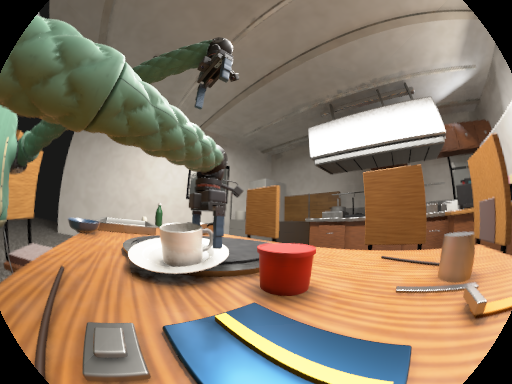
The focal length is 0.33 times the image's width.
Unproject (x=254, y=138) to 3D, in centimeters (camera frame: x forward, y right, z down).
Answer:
(637.9, -5.8, -207.5)

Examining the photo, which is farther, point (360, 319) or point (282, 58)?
point (282, 58)

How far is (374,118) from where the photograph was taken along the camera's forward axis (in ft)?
8.509

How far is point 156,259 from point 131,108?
331 millimetres

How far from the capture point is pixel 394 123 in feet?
7.481

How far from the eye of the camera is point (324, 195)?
18.423ft

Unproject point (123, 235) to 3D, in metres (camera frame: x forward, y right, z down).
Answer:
(0.658, -0.670, 0.220)

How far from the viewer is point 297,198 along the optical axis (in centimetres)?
644.0

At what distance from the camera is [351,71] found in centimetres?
261.6

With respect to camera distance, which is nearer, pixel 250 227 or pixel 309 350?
pixel 309 350

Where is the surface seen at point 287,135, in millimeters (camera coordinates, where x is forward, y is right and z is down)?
(5996, 1167, -2094)

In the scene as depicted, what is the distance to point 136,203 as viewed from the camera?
12.924ft

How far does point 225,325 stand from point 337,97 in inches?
177.65

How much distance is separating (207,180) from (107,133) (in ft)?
0.893

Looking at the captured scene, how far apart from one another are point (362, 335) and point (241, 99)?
15.255ft

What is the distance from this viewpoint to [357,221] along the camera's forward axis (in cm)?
284.9

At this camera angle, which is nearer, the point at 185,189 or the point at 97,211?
the point at 97,211

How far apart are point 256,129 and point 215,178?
5.390m

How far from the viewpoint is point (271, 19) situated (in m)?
1.739

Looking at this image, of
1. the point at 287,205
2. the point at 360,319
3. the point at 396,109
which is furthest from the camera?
the point at 287,205

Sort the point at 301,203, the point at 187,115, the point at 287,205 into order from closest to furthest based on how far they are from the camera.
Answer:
the point at 187,115 → the point at 301,203 → the point at 287,205

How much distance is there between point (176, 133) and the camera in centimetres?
21.9

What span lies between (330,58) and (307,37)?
27.32 inches
